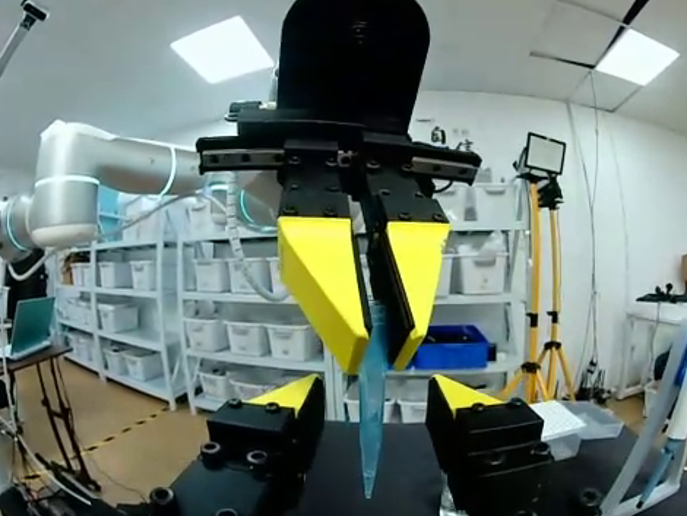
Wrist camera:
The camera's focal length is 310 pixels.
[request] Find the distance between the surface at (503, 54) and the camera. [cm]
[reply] ~163.7 cm
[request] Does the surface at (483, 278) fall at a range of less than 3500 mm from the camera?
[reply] yes
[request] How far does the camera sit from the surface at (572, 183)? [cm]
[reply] ~196.8 cm
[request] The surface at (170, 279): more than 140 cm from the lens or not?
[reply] yes
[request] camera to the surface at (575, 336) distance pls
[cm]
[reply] ~188.3 cm
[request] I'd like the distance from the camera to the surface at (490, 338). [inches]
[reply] ~81.2 in
